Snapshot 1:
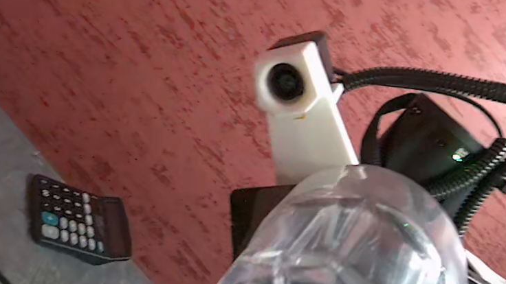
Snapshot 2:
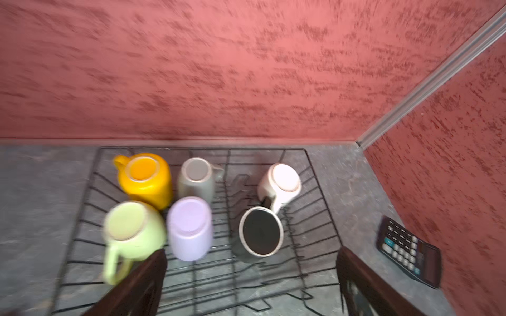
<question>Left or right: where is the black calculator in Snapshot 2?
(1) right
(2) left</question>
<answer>(1)</answer>
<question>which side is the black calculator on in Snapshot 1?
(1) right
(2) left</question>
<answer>(2)</answer>
